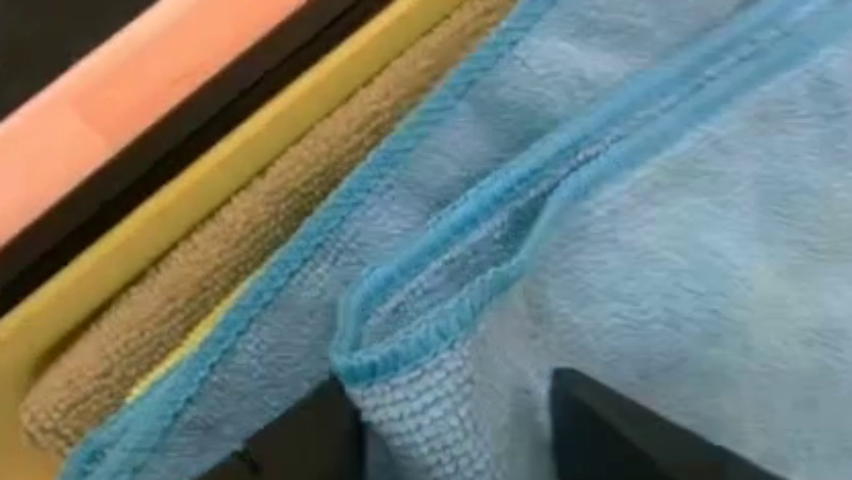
Lining my fingers up with the towel located at [754, 246] takes a sideways move of 0.06 metres right.
Relative to the camera, the towel located at [754, 246] sits at a depth of 0.12 metres.
